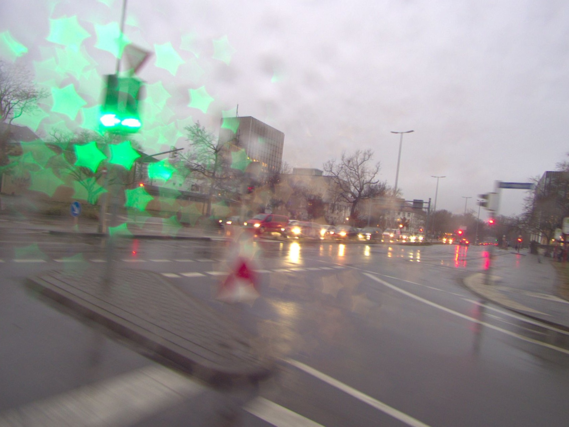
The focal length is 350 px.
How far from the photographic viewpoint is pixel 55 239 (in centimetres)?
1324

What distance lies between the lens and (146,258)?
9.32 m

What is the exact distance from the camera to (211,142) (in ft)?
158

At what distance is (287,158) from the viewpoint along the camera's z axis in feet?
12.4

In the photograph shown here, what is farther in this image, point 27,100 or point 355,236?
point 27,100

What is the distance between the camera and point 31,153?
40187mm

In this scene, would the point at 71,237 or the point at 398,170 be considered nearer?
the point at 71,237

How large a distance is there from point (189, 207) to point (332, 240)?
3399cm

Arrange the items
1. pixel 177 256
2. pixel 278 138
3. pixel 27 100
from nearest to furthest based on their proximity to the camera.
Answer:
pixel 278 138 < pixel 177 256 < pixel 27 100

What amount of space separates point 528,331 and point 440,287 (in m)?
3.60

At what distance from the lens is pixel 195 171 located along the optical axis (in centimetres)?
4666

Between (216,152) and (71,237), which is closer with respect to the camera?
(71,237)

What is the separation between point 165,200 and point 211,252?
174ft

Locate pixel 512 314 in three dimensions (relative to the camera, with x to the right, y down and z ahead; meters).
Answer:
(5.60, 2.38, 8.41)

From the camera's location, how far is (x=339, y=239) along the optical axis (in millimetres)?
28941

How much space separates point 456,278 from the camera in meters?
12.8

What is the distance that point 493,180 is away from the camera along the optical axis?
12.1 meters

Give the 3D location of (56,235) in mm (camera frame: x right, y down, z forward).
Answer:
(-8362, 774, 13045)

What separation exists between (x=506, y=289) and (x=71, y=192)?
44750 mm

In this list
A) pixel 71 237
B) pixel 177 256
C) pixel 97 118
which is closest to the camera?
pixel 97 118

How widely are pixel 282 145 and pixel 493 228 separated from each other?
1096 cm

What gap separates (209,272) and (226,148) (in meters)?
43.4

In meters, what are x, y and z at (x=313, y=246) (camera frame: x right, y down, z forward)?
(2.16, 2.29, 25.58)
